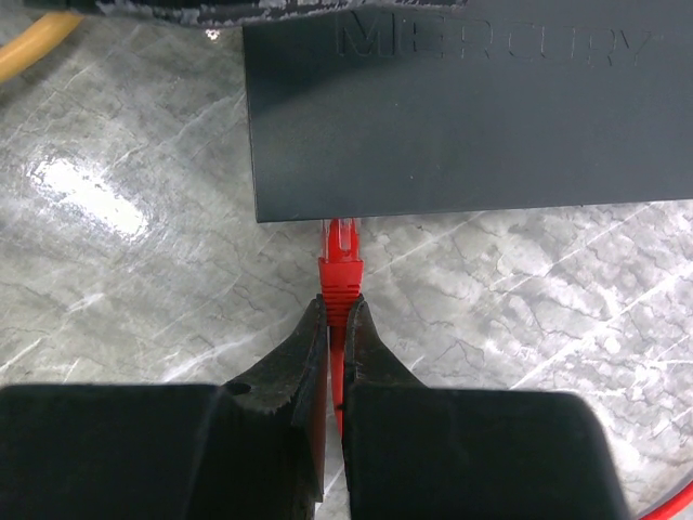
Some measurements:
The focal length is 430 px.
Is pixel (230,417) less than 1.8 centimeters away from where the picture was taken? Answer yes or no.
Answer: No.
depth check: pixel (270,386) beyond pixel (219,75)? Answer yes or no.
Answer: No.
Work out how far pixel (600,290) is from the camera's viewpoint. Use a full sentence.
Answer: Pixel (600,290) appears at a camera distance of 18.5 centimeters.
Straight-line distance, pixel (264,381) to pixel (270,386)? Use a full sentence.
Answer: The distance of pixel (264,381) from pixel (270,386) is about 0.3 centimeters.
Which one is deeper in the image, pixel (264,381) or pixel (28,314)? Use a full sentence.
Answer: Between pixel (28,314) and pixel (264,381), the object deeper in the scene is pixel (28,314).
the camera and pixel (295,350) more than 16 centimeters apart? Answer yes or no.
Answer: No.
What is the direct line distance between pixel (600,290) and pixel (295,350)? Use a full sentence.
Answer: The real-world distance between pixel (600,290) and pixel (295,350) is approximately 15.0 centimeters.
